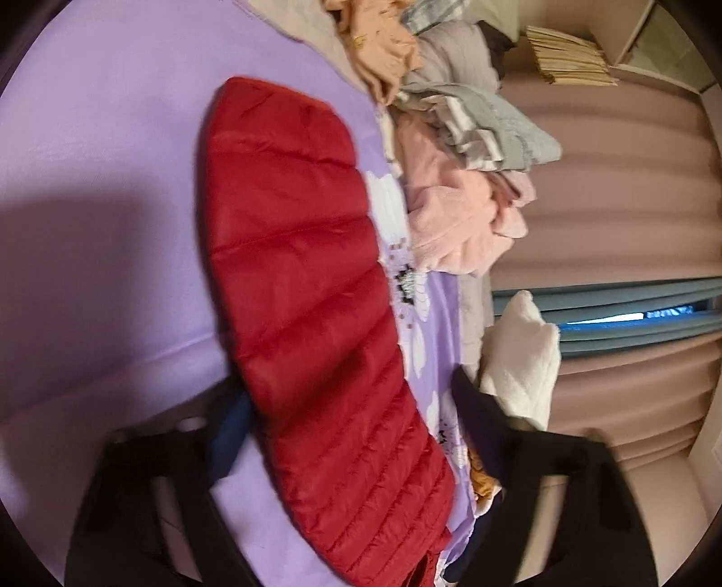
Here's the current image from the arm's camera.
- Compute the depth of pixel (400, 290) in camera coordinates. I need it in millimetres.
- 285 mm
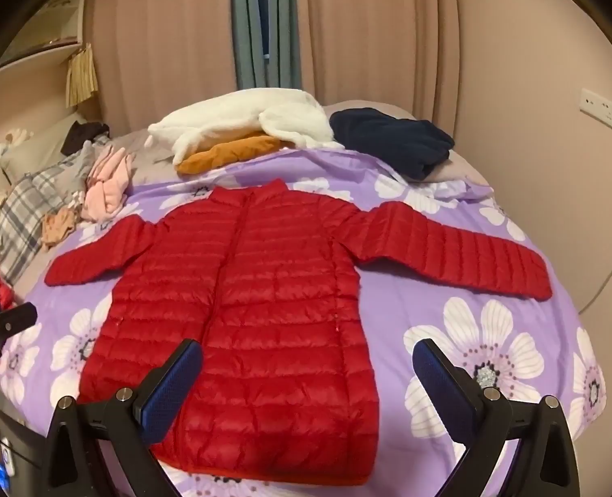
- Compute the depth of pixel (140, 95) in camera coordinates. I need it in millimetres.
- 1126 mm
